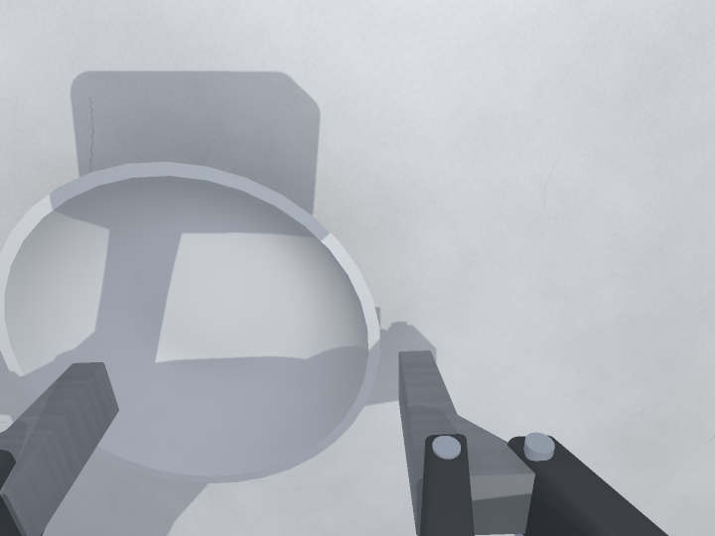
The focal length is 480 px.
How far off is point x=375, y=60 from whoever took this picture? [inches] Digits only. 4.6
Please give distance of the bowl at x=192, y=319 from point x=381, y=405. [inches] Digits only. 2.7
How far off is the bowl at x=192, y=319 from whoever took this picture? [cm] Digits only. 14.4
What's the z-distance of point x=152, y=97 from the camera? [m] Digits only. 0.121
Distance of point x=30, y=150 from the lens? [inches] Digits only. 5.0
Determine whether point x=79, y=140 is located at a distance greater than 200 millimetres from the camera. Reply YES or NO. NO
